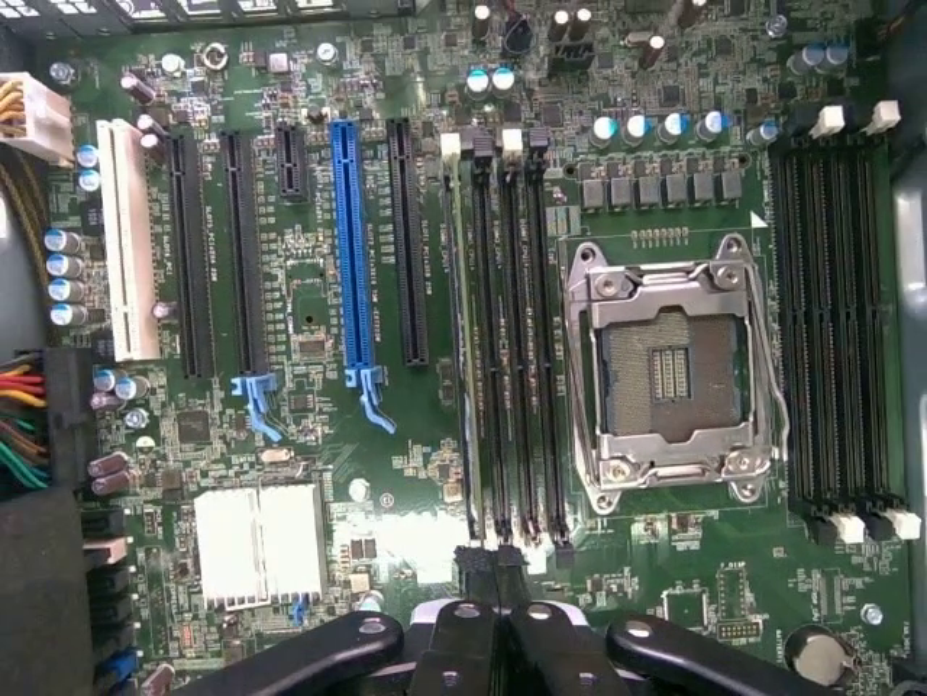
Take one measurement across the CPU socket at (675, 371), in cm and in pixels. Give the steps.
Physical span ≈ 8.3 cm
Edges: (667, 263), (684, 483)
Span in pixels = √((684 − 667)² + (483 − 263)²) = 221 px
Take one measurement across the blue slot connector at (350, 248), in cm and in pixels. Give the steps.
Physical span ≈ 11.0 cm
Edges: (334, 121), (372, 423)
Span in pixels = √((372 − 334)² + (423 − 121)²) = 304 px
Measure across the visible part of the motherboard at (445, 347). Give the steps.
Physical span ≈ 30.8 cm
Edges: (90, 347), (897, 347)
Span in pixels = 897 − 90 = 807 px
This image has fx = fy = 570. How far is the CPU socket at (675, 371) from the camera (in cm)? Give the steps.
Distance from the camera = focal length × physical span ÷ span in pixels = 570 × 8.3 ÷ 221 = 21.4 cm
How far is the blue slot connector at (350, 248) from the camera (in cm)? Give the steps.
Distance from the camera = focal length × physical span ÷ span in pixels = 570 × 11.0 ÷ 304 = 20.6 cm
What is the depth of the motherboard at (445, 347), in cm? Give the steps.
Distance from the camera = focal length × physical span ÷ span in pixels = 570 × 30.8 ÷ 807 = 21.8 cm
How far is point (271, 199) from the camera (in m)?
0.216
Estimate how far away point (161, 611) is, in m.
0.219
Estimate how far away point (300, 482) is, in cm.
21.8
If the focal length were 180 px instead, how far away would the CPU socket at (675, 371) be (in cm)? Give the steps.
Distance from the camera = focal length × physical span ÷ span in pixels = 180 × 8.3 ÷ 221 = 6.8 cm
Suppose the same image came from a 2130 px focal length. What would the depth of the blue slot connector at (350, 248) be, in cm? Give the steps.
Distance from the camera = focal length × physical span ÷ span in pixels = 2130 × 11.0 ÷ 304 = 77.1 cm
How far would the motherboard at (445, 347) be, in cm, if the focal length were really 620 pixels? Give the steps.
Distance from the camera = focal length × physical span ÷ span in pixels = 620 × 30.8 ÷ 807 = 23.7 cm
